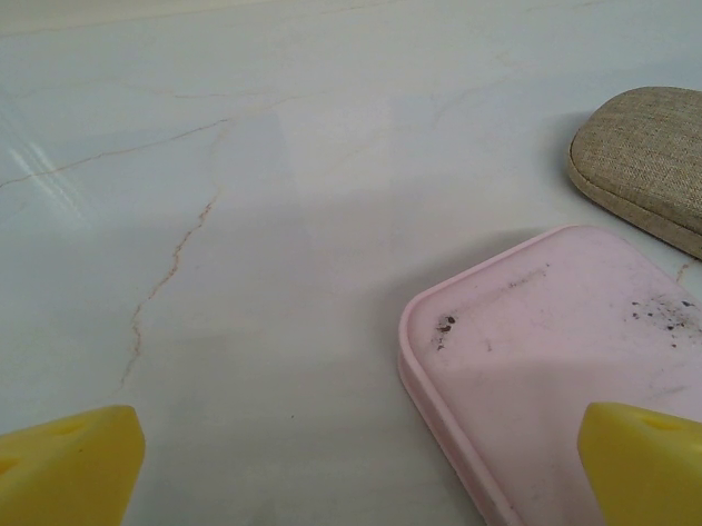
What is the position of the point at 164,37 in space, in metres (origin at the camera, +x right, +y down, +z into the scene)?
(-0.144, -0.174, 0.334)

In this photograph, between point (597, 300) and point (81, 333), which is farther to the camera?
point (81, 333)

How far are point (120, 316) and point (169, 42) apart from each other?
241 mm

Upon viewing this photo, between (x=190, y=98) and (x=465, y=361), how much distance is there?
24.2 cm

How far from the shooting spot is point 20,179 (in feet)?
0.80

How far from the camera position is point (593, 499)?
10.3 centimetres

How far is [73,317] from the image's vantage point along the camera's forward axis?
0.18 m

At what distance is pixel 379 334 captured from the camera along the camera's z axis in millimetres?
166

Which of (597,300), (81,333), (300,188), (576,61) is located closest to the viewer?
(597,300)

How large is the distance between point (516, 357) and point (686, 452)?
58mm

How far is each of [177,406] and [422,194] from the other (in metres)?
0.14

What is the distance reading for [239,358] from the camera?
165 mm

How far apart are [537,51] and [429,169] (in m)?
0.13

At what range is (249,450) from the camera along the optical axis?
144mm

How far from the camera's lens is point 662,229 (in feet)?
0.56

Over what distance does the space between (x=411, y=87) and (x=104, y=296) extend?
20.1 cm

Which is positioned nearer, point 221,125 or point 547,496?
point 547,496

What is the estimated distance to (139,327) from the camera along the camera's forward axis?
177mm

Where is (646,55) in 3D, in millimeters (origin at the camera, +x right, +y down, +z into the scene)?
(180, -126, 263)

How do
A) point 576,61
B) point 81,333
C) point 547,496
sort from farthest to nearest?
point 576,61 → point 81,333 → point 547,496

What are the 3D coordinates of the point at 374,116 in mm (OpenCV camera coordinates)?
(13, -83, 248)

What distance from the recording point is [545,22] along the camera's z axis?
297mm

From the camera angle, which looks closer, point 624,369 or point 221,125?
point 624,369
